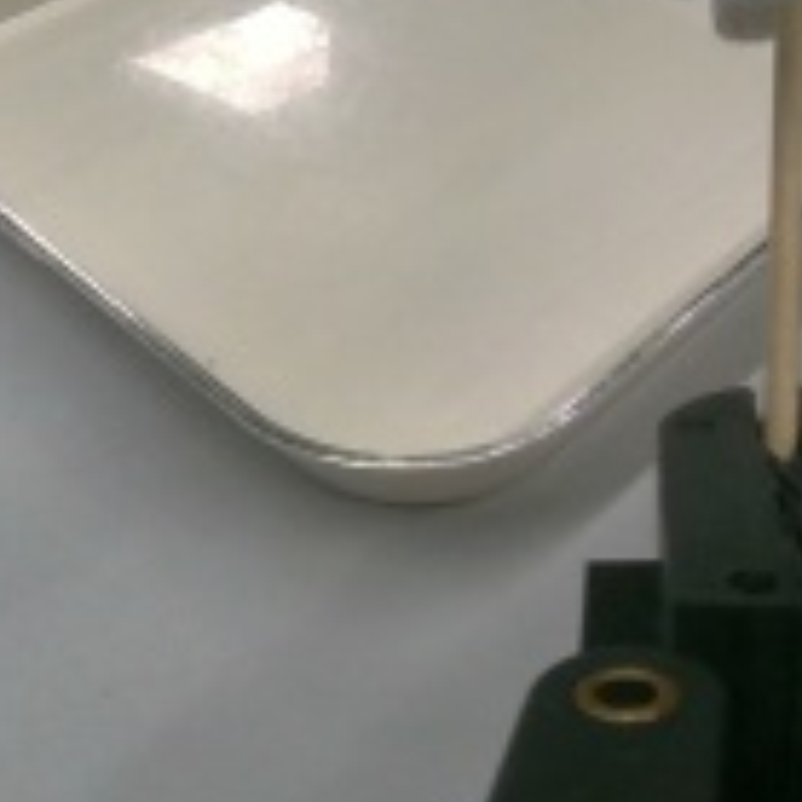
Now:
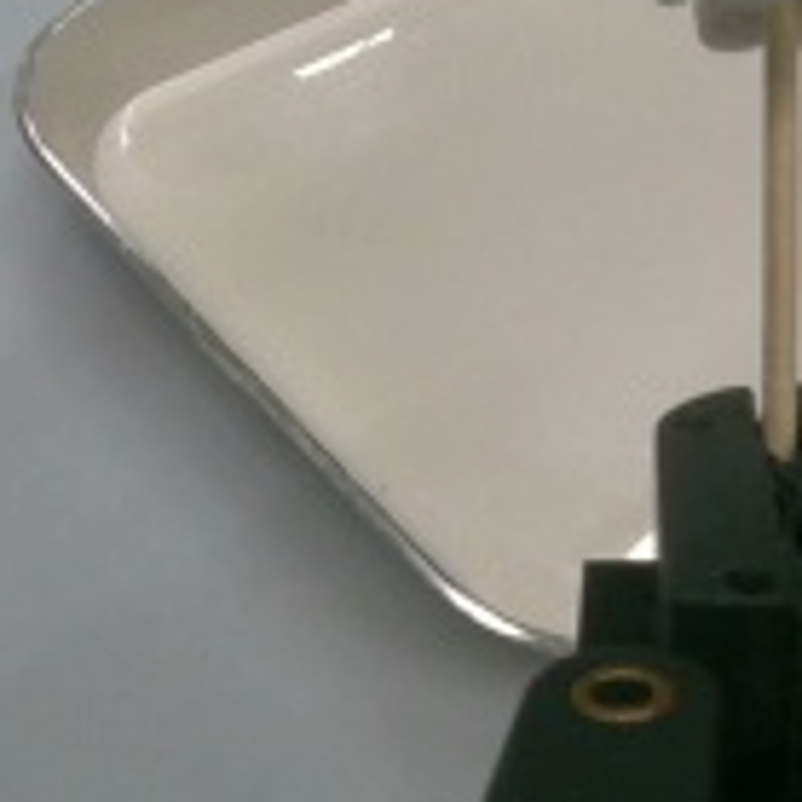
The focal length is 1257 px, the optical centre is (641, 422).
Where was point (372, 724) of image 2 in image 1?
[213, 596]
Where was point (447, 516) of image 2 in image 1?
[288, 394]
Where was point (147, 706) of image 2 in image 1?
out of view
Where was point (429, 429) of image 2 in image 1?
[269, 317]
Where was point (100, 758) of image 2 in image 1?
out of view
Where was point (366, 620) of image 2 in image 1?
[206, 499]
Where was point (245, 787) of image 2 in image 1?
[78, 668]
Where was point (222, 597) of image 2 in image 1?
[54, 491]
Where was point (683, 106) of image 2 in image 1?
[527, 7]
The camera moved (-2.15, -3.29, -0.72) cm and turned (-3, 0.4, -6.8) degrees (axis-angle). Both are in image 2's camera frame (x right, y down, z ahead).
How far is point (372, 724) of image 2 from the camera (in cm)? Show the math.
Same point in image 1: (213, 596)
Lens distortion: small
Corrected for the turn = (213, 596) rotated by (3, -0.4, 6.8) degrees = (192, 478)
Shift in y = 478 - 724 = -246 px
Pixels from centre = 478 - 422 = 56 px
Depth = (focal length · move down - pixels from centre · move ahead) / shift = (1257 · (-3.29) - 56 · (-0.72)) / (-246) = (-4135.53 - (-40.32)) / (-246) = -4095.21 / (-246) = 16.6 cm
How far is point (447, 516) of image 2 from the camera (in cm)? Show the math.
Same point in image 1: (288, 394)
Lens distortion: small
Corrected for the turn = (288, 394) rotated by (3, -0.4, 6.8) degrees = (287, 286)
Shift in y = 286 - 516 = -230 px
Pixels from centre = 286 - 422 = -136 px
Depth = (focal length · move down - pixels from centre · move ahead) / shift = (1257 · (-3.29) - (-136) · (-0.72)) / (-230) = (-4135.53 - 97.92) / (-230) = -4233.45 / (-230) = 18.4 cm
